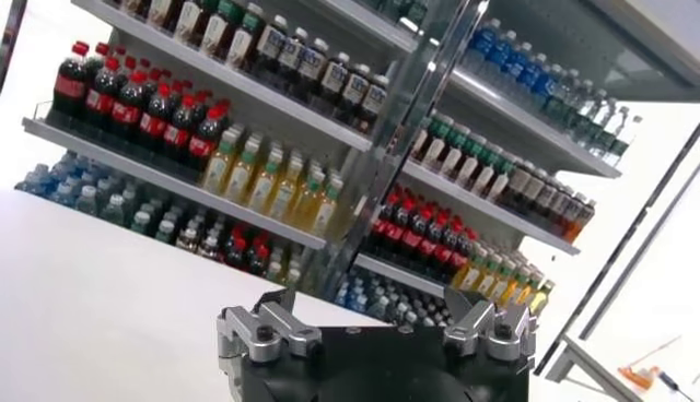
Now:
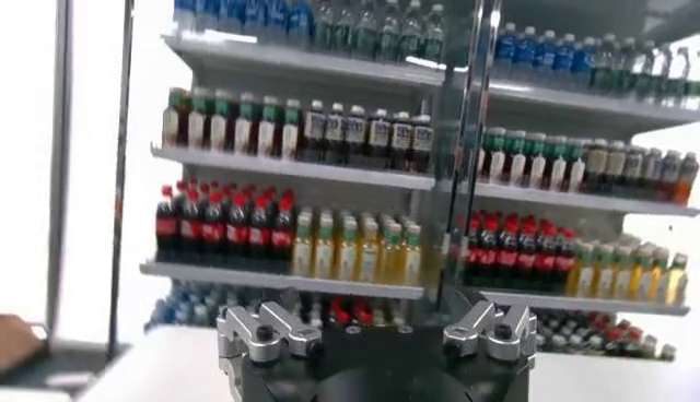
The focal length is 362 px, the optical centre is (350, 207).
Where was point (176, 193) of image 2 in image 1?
[92, 56]
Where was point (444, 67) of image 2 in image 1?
[421, 36]
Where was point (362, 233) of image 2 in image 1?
[285, 170]
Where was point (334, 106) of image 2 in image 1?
[297, 30]
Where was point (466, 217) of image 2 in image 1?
[386, 188]
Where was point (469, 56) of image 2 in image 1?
[445, 33]
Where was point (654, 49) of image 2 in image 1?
[603, 100]
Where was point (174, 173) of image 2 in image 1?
[98, 32]
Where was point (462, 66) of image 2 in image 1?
[436, 41]
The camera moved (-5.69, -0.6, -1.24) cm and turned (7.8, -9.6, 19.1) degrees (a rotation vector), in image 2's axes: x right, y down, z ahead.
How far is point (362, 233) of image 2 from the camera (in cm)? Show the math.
Same point in image 1: (285, 170)
Lens distortion: small
Without the rotation = (285, 170) rotated by (-7.8, 9.6, -19.1) degrees = (345, 232)
Shift in x = 345 - 362 = -17 px
Pixels from centre = 345 - 350 = -5 px
Depth = (focal length × move right - pixels from centre × move ahead) / shift = (362 × (-5.69) - (-5) × (-1.24)) / (-17) = (-2059.78 - 6.2) / (-17) = -2065.98 / (-17) = 121.5 cm
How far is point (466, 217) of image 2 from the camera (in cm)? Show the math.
Same point in image 1: (386, 188)
Lens distortion: small
Without the rotation = (386, 188) rotated by (-7.8, 9.6, -19.1) degrees = (448, 215)
Shift in x = 448 - 466 = -18 px
Pixels from centre = 448 - 350 = 98 px
Depth = (focal length × move right - pixels from centre × move ahead) / shift = (362 × (-5.69) - 98 × (-1.24)) / (-18) = (-2059.78 - (-121.52)) / (-18) = -1938.26 / (-18) = 107.7 cm
